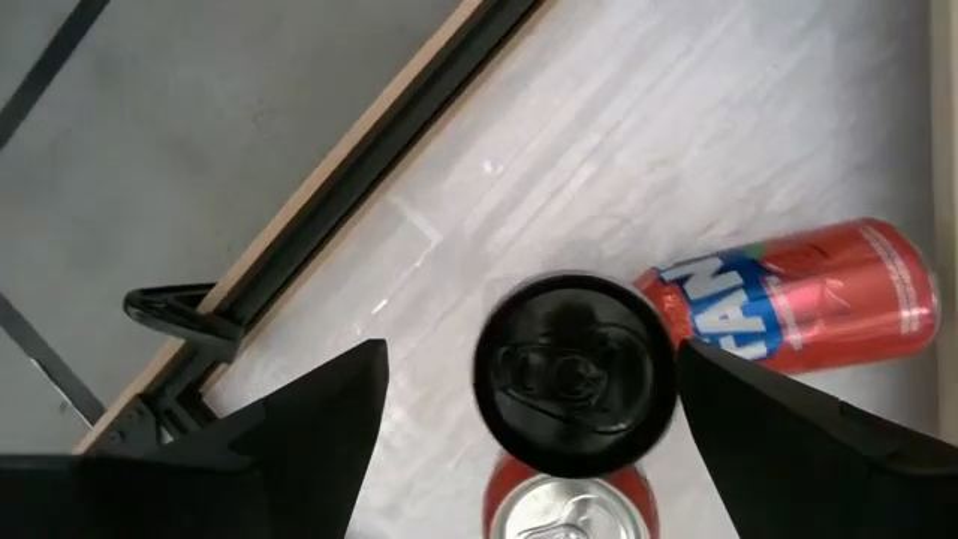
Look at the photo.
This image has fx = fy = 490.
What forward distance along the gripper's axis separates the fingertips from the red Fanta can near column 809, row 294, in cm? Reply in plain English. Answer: The approach-axis offset between the TCP and the red Fanta can near column 809, row 294 is 9 centimeters.
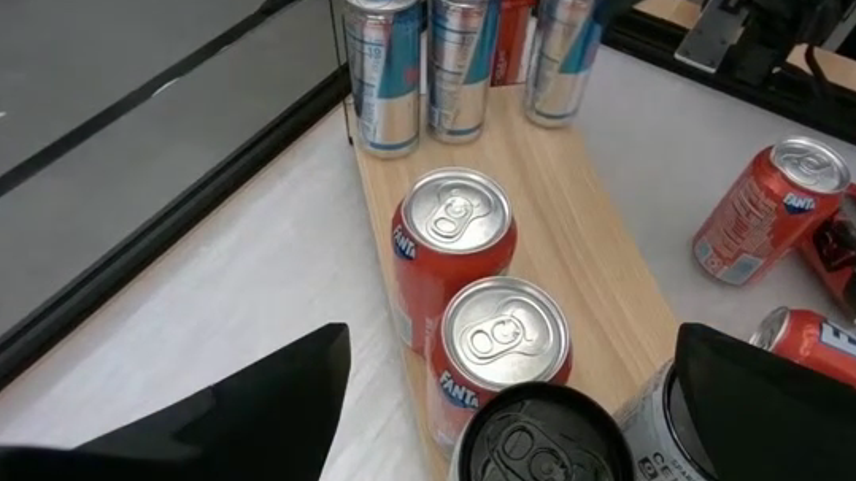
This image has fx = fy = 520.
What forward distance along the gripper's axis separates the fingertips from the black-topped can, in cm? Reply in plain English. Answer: The approach-axis offset between the TCP and the black-topped can is 3 centimeters.
